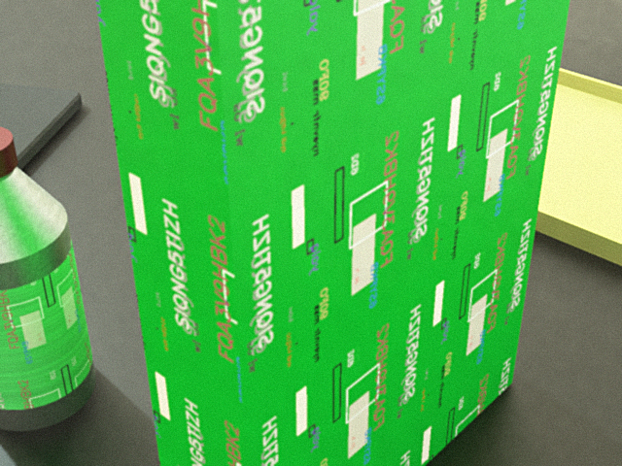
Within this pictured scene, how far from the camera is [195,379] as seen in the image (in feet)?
1.104

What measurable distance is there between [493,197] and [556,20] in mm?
77

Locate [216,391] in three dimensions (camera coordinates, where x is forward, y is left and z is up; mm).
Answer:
(330, 33, -55)

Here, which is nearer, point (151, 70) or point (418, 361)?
point (151, 70)

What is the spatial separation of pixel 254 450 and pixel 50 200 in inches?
7.08

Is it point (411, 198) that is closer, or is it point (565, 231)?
point (411, 198)

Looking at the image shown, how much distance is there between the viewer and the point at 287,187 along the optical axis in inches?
11.60

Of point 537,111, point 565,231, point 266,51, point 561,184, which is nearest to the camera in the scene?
point 266,51

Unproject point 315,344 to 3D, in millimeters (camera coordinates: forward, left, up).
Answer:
(342, -2, -40)

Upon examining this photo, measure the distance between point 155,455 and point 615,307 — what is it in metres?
0.282

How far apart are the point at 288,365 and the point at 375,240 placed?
0.055m

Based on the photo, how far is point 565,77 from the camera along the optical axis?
803 mm

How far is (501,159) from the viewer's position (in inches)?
15.70

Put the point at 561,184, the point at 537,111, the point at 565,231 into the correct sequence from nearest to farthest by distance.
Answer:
the point at 537,111 < the point at 565,231 < the point at 561,184

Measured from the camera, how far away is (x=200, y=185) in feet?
0.927

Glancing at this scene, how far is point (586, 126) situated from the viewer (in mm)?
746

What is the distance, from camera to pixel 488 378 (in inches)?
18.96

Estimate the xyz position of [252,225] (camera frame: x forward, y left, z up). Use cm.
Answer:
(28.9, 1.8, 0.2)

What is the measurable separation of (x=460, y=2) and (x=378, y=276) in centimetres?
10.4

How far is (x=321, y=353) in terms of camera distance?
13.70 inches

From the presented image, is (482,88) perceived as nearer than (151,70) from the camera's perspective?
No

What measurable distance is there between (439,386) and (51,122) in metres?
0.427

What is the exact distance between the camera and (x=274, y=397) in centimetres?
33.5
